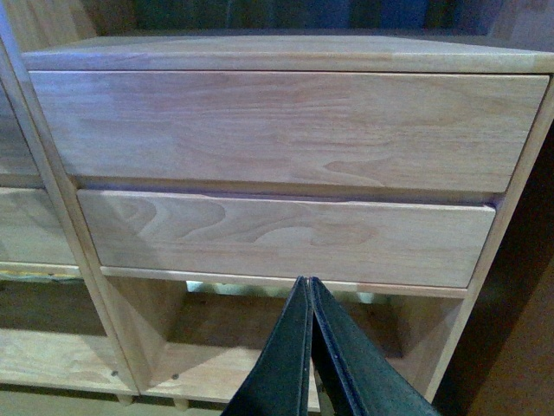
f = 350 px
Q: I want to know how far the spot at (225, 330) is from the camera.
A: Approximately 848 mm.
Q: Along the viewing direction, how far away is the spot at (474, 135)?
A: I'd say 368 mm.
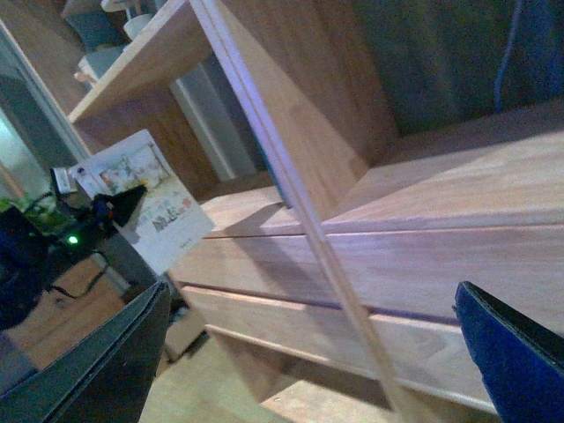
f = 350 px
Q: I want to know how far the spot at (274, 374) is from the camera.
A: Approximately 1182 mm.
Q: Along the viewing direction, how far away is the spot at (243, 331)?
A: I'd say 869 mm.
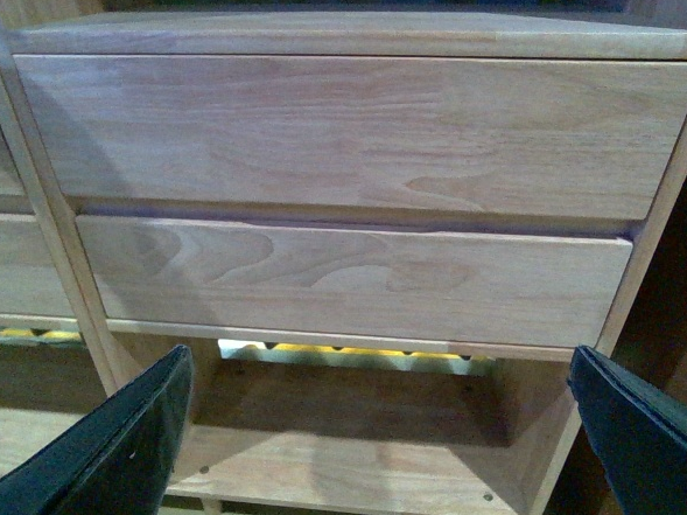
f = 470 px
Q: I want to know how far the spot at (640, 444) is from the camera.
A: Approximately 80 mm.
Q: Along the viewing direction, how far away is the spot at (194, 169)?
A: I'd say 424 mm.
